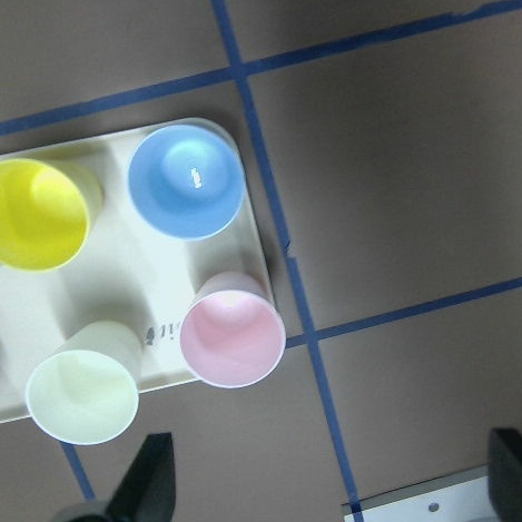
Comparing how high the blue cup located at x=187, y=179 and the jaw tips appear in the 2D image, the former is higher.
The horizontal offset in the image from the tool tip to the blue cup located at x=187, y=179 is 3.5 inches to the left.
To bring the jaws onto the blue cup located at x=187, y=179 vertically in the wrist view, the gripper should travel 3.5 inches up.
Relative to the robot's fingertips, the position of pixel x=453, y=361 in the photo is higher.
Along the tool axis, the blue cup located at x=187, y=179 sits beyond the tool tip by 9.2 inches.
